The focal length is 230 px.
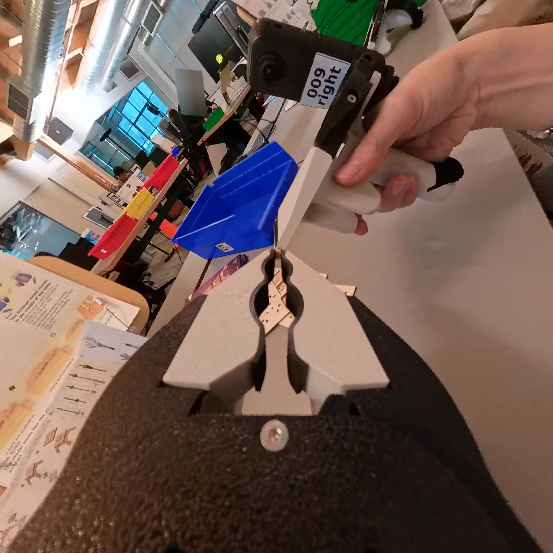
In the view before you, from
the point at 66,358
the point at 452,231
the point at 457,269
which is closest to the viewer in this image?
the point at 457,269

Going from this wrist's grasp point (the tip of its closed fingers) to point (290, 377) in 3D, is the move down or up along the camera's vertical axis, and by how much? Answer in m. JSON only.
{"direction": "down", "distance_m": 0.048}

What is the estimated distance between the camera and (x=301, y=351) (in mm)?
73

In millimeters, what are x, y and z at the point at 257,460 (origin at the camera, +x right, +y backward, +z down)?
(-4, -46, 37)

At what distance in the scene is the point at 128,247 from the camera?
1718 mm

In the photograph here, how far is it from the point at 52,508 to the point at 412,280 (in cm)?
28.2

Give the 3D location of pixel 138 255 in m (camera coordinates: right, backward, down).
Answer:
(-1.043, -1.752, -0.155)

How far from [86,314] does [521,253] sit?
0.608 metres

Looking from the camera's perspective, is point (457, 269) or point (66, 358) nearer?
point (457, 269)

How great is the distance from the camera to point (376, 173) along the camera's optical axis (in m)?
0.178

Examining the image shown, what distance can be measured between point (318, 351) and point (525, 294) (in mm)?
218

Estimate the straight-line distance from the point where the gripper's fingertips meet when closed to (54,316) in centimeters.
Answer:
47.1

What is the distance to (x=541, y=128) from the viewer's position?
6.97 inches

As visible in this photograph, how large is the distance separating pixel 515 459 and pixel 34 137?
7.257 m

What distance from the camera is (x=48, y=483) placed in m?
0.324

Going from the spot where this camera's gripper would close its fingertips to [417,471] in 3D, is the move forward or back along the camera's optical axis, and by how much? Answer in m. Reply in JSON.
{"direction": "back", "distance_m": 0.108}

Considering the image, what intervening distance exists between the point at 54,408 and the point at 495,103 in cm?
62.3

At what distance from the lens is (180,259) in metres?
3.224

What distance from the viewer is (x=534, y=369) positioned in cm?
16.1

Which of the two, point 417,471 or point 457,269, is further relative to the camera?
point 457,269

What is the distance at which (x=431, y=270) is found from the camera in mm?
242

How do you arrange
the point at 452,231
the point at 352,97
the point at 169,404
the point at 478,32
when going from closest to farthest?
the point at 169,404, the point at 352,97, the point at 452,231, the point at 478,32

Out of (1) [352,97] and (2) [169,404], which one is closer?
(2) [169,404]

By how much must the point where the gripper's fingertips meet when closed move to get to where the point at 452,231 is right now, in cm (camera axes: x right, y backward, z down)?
(18.9, -9.7, -3.4)

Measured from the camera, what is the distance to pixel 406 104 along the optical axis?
0.493ft

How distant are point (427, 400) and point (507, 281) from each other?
0.210 m

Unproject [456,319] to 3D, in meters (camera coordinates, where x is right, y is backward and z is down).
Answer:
(0.160, -0.206, 0.038)
